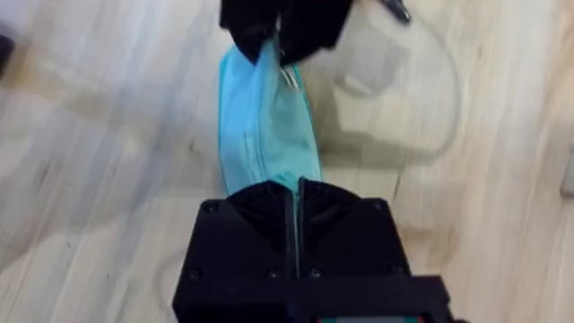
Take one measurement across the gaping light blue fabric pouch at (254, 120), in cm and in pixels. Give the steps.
Actual size ≈ 8.3 cm
Edges: (219, 126), (309, 112)
Apparent size = √((309 − 219)² + (126 − 112)²) = 91 px
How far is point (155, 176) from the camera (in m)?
0.323
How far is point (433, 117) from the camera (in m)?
0.349
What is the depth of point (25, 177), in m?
0.315
